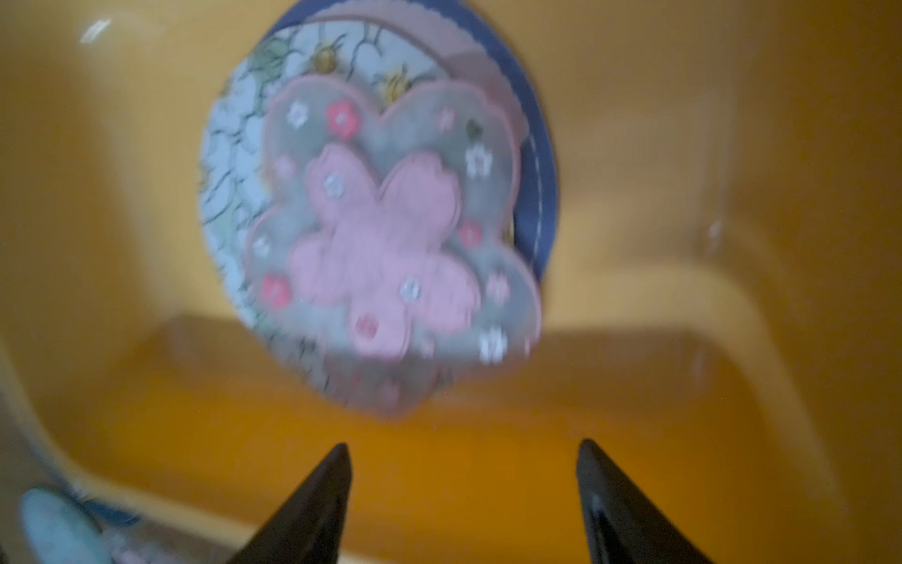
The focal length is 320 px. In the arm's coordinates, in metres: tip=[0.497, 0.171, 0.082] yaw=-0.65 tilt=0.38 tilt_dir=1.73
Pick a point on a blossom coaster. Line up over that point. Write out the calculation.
Blossom coaster: pixel (391, 244)
Going straight down, the gripper lands at: (492, 361)
Offset right in the picture: about -0.050 m
Offset up in the picture: about 0.054 m
Picture right, in the arm's axes = (cos(yaw), sin(yaw)) = (cos(-0.65), sin(-0.65)) = (0.796, -0.605)
Picture up, in the arm's axes = (-sin(yaw), cos(yaw)) = (0.605, 0.796)
Move = offset right * picture right + offset up * picture up = -0.050 * (0.796, -0.605) + 0.054 * (0.605, 0.796) = (-0.007, 0.073) m
Target = tip + move = (0.497, 0.171) + (-0.007, 0.073) = (0.490, 0.244) m
Distance to move = sqrt((-0.007)^2 + 0.073^2) = 0.073 m
Lined up already (within 0.02 m)? 0.073 >= 0.02, so no
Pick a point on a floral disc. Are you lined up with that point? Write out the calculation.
Floral disc: pixel (229, 170)
Going straight down, the gripper lands at: (492, 361)
Offset right in the picture: about -0.145 m
Offset up in the picture: about 0.088 m
Picture right, in the arm's axes = (cos(yaw), sin(yaw)) = (cos(-0.65), sin(-0.65)) = (0.796, -0.605)
Picture up, in the arm's axes = (-sin(yaw), cos(yaw)) = (0.605, 0.796)
Move = offset right * picture right + offset up * picture up = -0.145 * (0.796, -0.605) + 0.088 * (0.605, 0.796) = (-0.062, 0.158) m
Target = tip + move = (0.497, 0.171) + (-0.062, 0.158) = (0.435, 0.329) m
Distance to move = sqrt((-0.062)^2 + 0.158^2) = 0.170 m
Lined up (within 0.02 m)? 0.170 >= 0.02, so no
